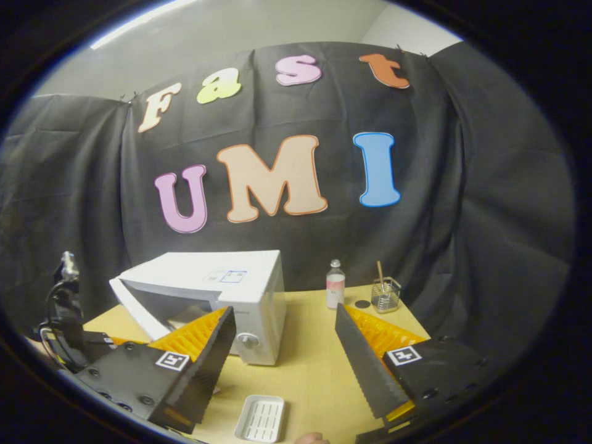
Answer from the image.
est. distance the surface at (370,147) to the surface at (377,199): 22.1 centimeters
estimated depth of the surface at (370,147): 65.2 centimeters
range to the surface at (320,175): 68.6 centimeters
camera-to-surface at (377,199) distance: 68.8 centimeters
